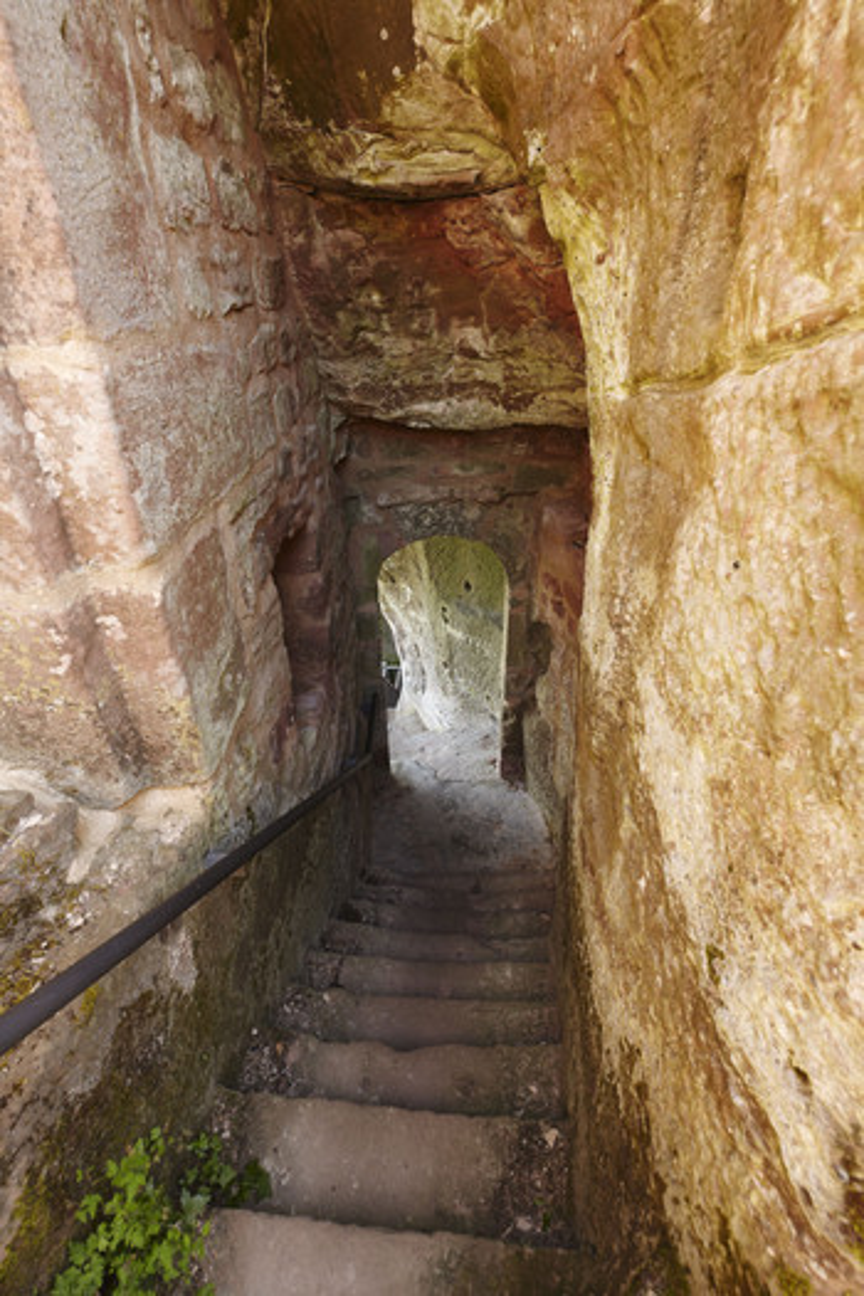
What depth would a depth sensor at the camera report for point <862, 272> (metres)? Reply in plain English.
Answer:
Roughly 0.82 m.
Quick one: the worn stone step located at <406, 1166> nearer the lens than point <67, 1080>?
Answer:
No
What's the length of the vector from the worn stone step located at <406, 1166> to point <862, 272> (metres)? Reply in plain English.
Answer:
Roughly 1.95 m in a straight line.
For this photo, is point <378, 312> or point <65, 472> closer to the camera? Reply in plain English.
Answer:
Point <65, 472> sits closer.
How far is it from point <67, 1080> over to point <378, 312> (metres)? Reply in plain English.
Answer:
approx 2.31 m
